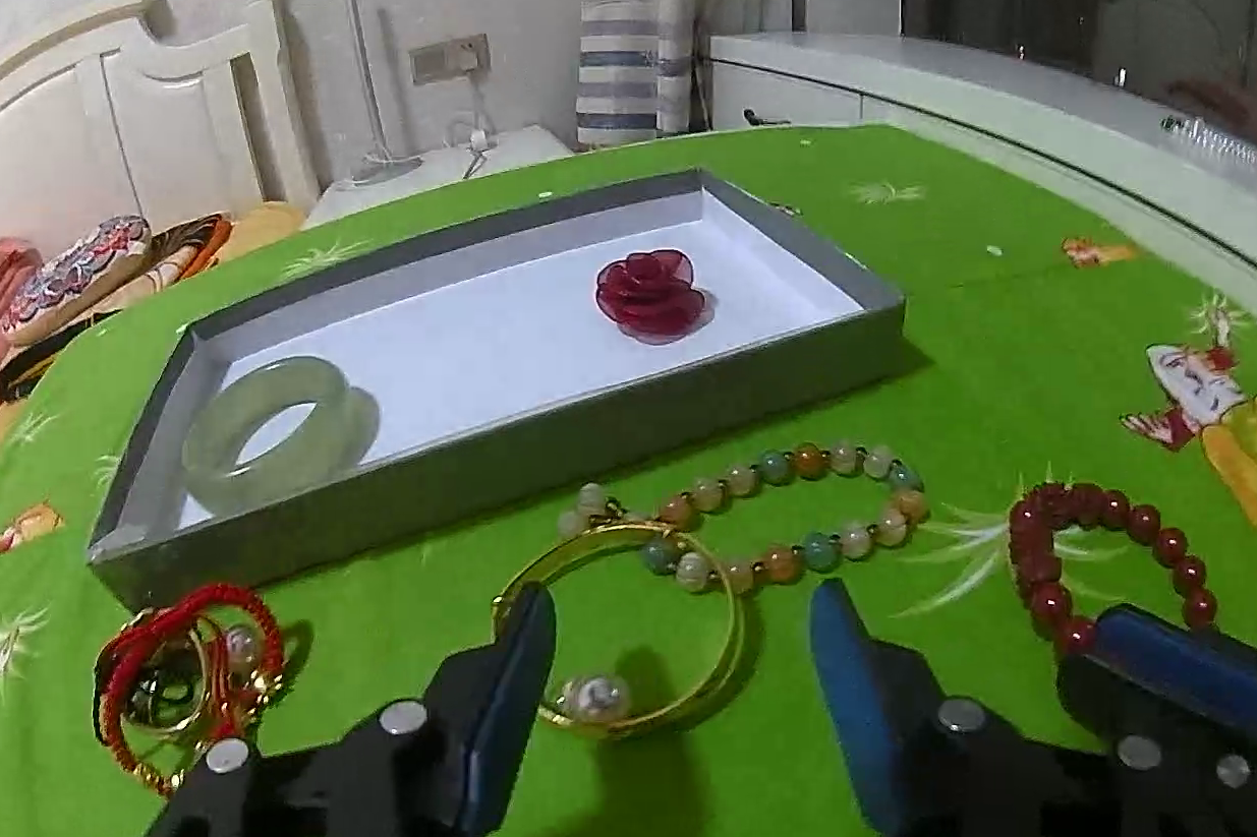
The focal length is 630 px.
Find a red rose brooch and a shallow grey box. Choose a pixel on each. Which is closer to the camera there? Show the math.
Red rose brooch: at (648, 294), depth ≈ 23.9 cm
Shallow grey box: at (152, 555), depth ≈ 13.8 cm
Comparison: 13.8 < 23.9
Closer to the camera: shallow grey box
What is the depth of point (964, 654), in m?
0.141
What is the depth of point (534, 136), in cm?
119.3
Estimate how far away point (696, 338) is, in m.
0.247
